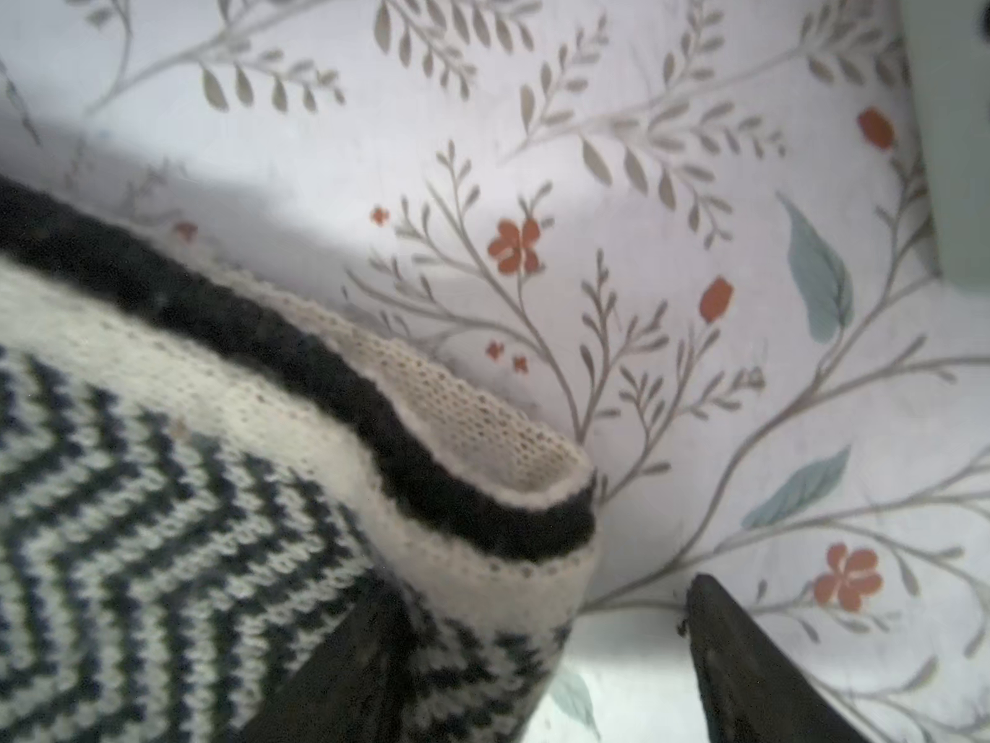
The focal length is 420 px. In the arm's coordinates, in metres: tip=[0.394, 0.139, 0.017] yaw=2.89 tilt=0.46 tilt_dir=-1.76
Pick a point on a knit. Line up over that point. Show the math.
Knit: pixel (120, 482)
Spot straight below the gripper: (553, 589)
Offset right in the image ~ -0.097 m
Offset up in the image ~ 0.026 m
Image right, in the arm's axes = (cos(yaw), sin(yaw)) = (cos(2.89), sin(2.89)) = (-0.969, 0.249)
Image up, in the arm's axes = (-sin(yaw), cos(yaw)) = (-0.249, -0.969)
Move = offset right * image right + offset up * image up = -0.097 * (-0.969, 0.249) + 0.026 * (-0.249, -0.969) = (0.088, -0.049) m
Target = tip + move = (0.394, 0.139) + (0.088, -0.049) = (0.482, 0.090) m
Length of the move = sqrt(0.088**2 + (-0.049)**2) = 0.101 m
Already lined up (within 0.02 m)? 0.101 >= 0.02, so no
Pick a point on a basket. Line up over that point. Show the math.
Basket: pixel (963, 160)
Spot straight below the gripper: (553, 589)
Offset right in the image ~ 0.081 m
Offset up in the image ~ 0.089 m
Image right, in the arm's axes = (cos(yaw), sin(yaw)) = (cos(2.89), sin(2.89)) = (-0.969, 0.249)
Image up, in the arm's axes = (-sin(yaw), cos(yaw)) = (-0.249, -0.969)
Move = offset right * image right + offset up * image up = 0.081 * (-0.969, 0.249) + 0.089 * (-0.249, -0.969) = (-0.101, -0.066) m
Target = tip + move = (0.394, 0.139) + (-0.101, -0.066) = (0.293, 0.073) m
Length of the move = sqrt((-0.101)**2 + (-0.066)**2) = 0.121 m
Already lined up (within 0.02 m)? 0.121 >= 0.02, so no
